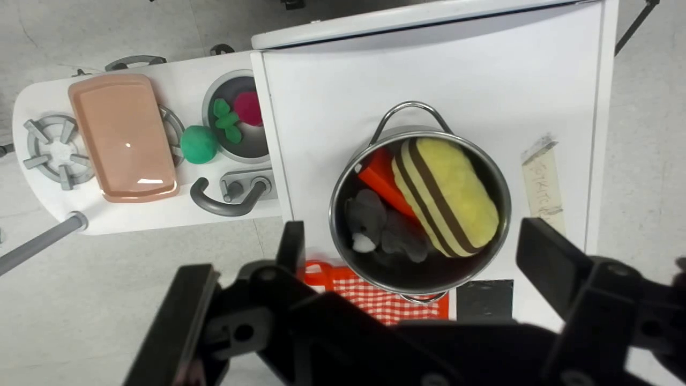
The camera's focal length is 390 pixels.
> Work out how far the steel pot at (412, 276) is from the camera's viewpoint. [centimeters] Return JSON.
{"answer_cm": 29.4}
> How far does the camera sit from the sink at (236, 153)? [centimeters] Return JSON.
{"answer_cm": 70.0}
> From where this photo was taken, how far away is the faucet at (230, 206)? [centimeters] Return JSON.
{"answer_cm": 57.9}
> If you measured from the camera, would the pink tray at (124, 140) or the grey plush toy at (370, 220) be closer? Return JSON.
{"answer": "grey plush toy"}
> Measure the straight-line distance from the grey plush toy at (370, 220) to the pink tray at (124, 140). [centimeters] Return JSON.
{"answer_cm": 57.5}
